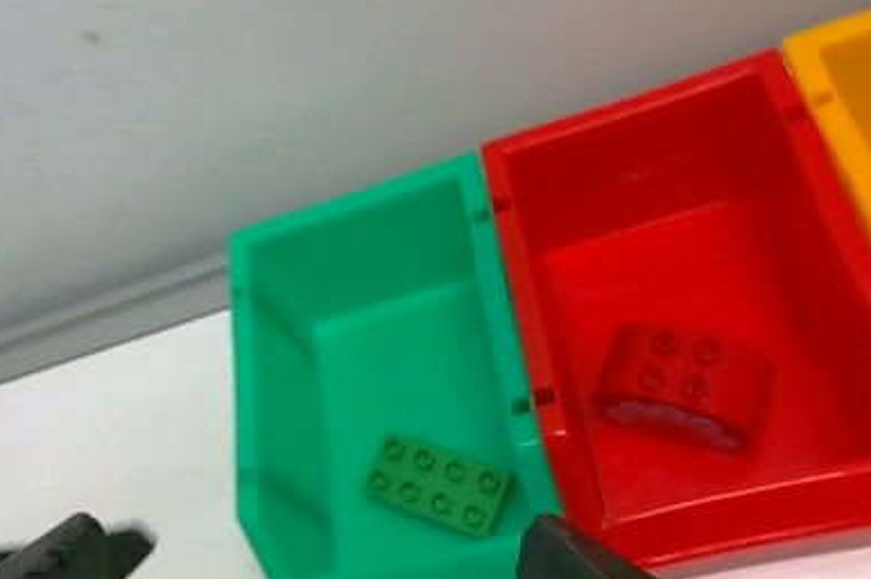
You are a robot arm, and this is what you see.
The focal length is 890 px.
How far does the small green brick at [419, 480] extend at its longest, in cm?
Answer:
6.1
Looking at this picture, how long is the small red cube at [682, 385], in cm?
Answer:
6.0
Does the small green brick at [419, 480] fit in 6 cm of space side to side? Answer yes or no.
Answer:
Yes
